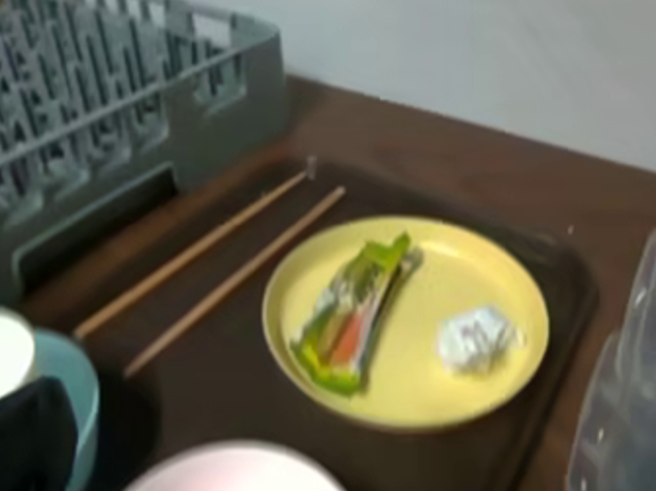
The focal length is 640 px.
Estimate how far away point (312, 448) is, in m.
0.35
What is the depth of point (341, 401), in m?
0.37
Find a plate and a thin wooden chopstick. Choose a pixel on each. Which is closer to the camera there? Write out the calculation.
Plate: at (468, 276), depth ≈ 46.3 cm
Thin wooden chopstick: at (329, 200), depth ≈ 53.7 cm
Depths: 46.3 < 53.7
Answer: plate
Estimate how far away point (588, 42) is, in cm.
56.9
